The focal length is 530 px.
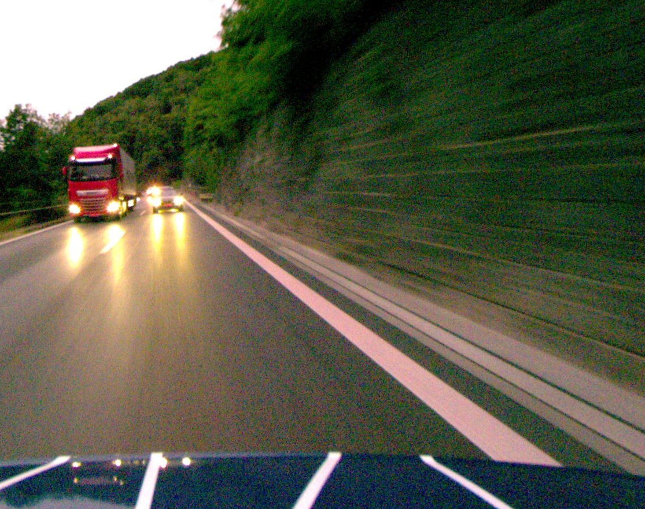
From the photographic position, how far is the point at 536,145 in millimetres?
5578

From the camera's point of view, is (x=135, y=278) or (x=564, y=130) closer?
(x=564, y=130)

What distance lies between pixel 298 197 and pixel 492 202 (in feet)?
25.8

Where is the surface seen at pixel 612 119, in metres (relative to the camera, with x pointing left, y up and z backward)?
(-2.09, 1.08, -4.83)

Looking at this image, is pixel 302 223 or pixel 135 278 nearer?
pixel 135 278

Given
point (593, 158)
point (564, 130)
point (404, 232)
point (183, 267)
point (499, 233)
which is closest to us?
point (593, 158)

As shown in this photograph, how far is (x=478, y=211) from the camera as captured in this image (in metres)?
6.27

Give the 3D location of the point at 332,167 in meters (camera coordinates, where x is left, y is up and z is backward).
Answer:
(-0.11, 1.82, -11.45)

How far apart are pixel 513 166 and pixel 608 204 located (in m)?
1.25

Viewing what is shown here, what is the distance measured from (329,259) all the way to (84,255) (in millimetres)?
6252

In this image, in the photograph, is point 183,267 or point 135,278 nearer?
point 135,278

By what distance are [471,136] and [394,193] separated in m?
1.83

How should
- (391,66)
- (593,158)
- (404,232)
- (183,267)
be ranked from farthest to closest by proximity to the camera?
(183,267), (391,66), (404,232), (593,158)

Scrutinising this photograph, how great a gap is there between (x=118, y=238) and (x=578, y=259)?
550 inches

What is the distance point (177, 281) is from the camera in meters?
8.98

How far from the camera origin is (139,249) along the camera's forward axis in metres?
13.4

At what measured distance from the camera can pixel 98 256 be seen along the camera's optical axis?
12082 mm

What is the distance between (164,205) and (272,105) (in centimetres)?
1277

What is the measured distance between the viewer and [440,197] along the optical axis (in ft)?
23.1

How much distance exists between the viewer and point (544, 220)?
5.34 meters

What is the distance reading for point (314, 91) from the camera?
569 inches

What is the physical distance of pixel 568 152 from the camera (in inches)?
205

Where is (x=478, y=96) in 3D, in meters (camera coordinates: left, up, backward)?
(-1.65, 1.81, -6.61)
